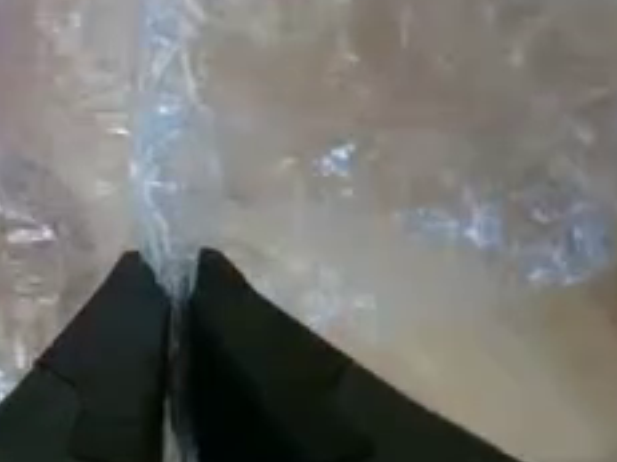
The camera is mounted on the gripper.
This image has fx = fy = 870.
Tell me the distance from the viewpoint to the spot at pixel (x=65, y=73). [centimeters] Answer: around 18.2 cm
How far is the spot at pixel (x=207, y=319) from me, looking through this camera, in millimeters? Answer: around 85 mm
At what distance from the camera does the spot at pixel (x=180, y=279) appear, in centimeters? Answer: around 9.4 cm
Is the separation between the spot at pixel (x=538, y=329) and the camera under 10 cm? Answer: no
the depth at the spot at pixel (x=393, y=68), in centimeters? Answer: around 17.9 cm
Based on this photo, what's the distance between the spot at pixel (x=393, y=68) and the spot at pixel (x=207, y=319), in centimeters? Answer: around 10.6 cm
